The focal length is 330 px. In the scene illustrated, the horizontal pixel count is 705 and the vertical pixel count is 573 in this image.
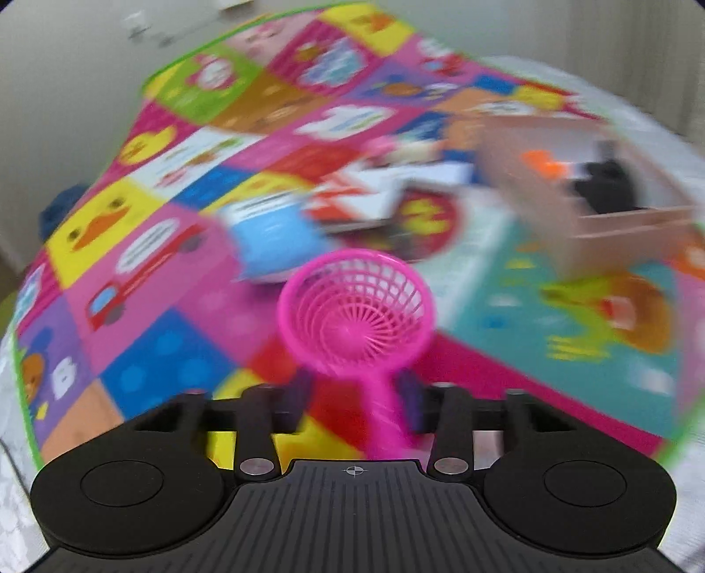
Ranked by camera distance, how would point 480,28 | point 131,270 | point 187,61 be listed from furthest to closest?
point 480,28, point 187,61, point 131,270

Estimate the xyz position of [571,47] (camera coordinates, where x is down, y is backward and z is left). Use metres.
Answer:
(-1.060, -0.898, -0.953)

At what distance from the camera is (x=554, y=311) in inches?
8.38

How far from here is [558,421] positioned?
75 mm

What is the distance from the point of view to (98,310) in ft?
0.861

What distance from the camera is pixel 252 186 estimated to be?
364 mm

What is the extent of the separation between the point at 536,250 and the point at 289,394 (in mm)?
244

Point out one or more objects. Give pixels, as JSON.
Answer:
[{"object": "pink strainer", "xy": [358, 315]}]

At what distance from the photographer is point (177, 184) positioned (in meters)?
0.420

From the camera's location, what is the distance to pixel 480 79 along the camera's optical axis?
1.918 ft

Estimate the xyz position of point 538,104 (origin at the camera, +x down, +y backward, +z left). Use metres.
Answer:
(-0.368, -0.505, -0.367)

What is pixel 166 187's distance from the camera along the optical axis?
0.423m

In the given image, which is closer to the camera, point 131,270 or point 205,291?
point 205,291

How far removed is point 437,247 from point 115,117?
1.457 m

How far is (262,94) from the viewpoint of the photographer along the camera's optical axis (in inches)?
23.25

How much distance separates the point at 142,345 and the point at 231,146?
0.382m

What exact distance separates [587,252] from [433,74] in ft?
1.986

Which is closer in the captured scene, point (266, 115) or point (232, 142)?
point (232, 142)
